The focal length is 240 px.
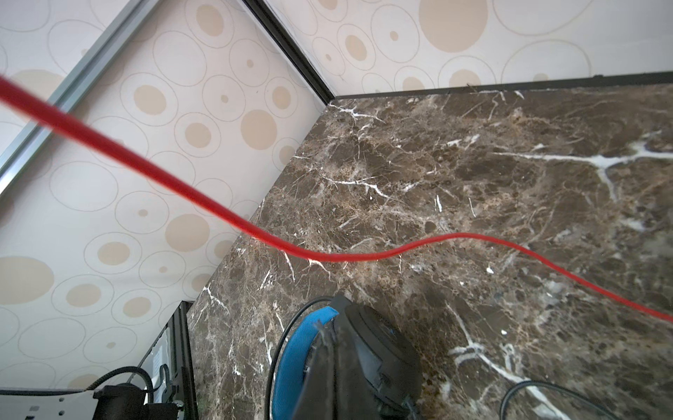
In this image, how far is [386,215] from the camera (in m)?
0.38

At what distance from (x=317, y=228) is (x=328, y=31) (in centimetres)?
41.9

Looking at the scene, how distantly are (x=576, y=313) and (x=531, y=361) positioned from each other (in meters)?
0.05

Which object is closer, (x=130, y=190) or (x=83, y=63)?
(x=83, y=63)

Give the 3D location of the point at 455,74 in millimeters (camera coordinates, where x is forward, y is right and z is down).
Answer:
(427, 216, -225)

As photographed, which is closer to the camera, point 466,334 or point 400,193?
point 466,334

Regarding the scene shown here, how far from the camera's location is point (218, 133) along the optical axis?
0.63m

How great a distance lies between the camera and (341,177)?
0.49m

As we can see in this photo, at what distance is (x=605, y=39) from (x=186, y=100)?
0.74m

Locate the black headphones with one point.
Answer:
[374, 349]

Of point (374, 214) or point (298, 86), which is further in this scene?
point (298, 86)

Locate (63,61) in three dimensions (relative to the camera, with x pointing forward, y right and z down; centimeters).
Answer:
(44.7, -51.7, -26.0)

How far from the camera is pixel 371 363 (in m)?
0.20

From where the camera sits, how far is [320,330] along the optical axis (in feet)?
0.99

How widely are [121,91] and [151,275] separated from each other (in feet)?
1.39

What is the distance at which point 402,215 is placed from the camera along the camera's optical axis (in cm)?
35.6

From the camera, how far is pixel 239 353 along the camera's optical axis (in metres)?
0.44

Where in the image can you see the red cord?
(218, 210)

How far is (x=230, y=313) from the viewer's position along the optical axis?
51.4 centimetres
